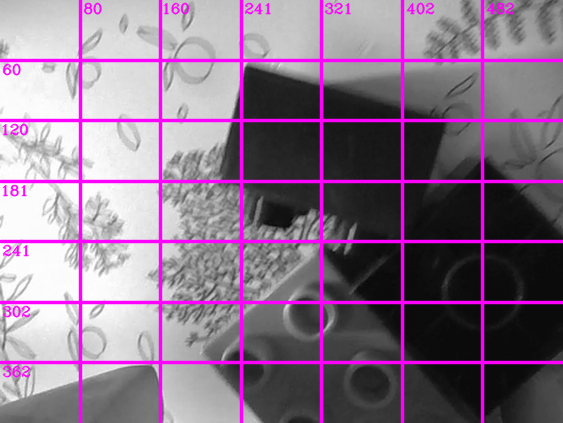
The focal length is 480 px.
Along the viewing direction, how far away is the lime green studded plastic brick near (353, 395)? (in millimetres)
83 mm

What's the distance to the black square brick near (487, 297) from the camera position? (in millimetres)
76 mm

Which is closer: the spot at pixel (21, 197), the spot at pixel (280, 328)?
the spot at pixel (280, 328)

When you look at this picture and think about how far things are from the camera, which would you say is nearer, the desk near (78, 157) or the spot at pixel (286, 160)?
the spot at pixel (286, 160)

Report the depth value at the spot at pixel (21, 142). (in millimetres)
118 mm

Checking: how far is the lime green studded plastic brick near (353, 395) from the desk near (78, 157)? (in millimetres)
81 mm

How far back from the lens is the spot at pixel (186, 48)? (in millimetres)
106 mm

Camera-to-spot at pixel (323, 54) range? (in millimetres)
99 mm

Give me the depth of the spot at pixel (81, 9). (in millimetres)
110 mm

